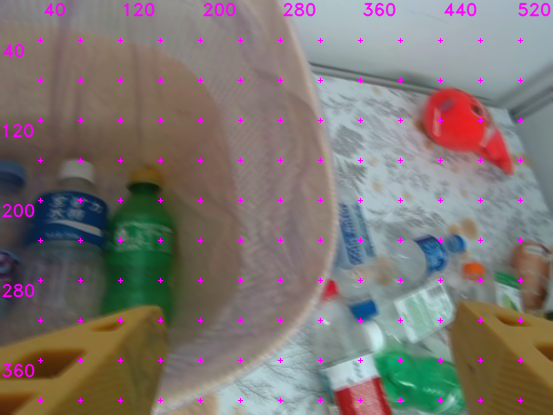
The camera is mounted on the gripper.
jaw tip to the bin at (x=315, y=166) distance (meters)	0.11
